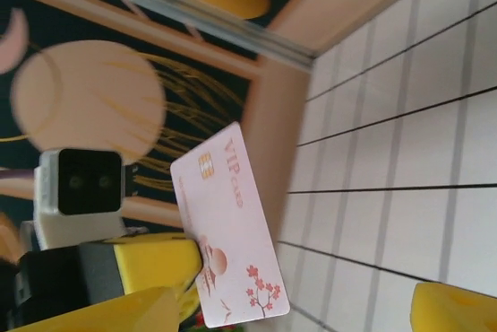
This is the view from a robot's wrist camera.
<question>Estimate the straight-line distance from the gripper tips to the pink VIP card at (239, 280). Use centimetres. A rough figure will do. Reply in plain English.</question>
<answer>The gap is 7 cm.</answer>
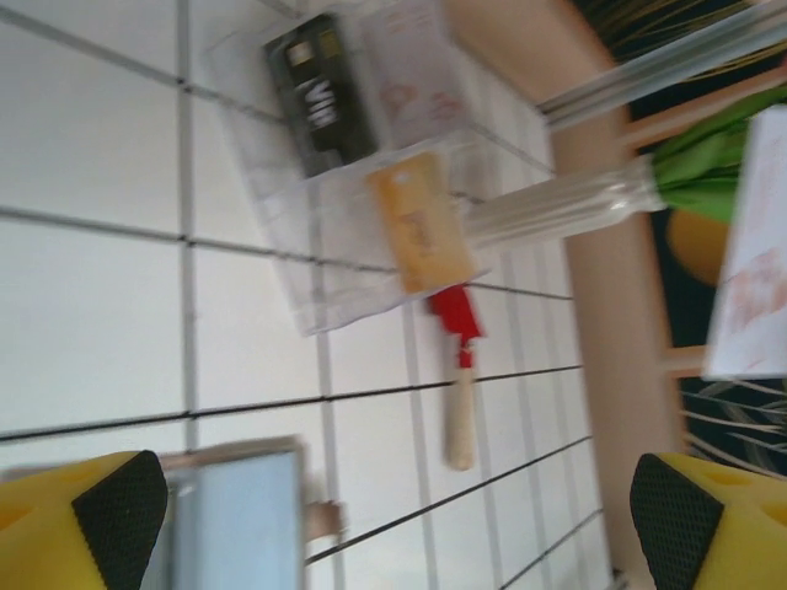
<question>Estimate the straight-line distance from the gripper tips to the white VIP card at (747, 347). Use centimetres. A rough figure will do. Reply in plain English.</question>
<answer>The gap is 13 cm.</answer>
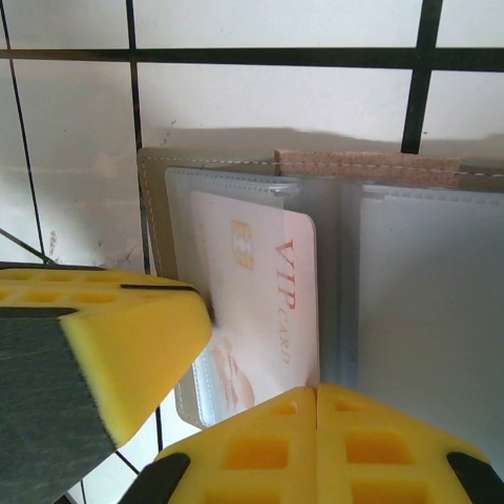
<question>Estimate the straight-line distance from the gripper tips to the card at (257, 251). Use centimetres. A rough figure will do. Reply in plain English.</question>
<answer>The gap is 4 cm.</answer>
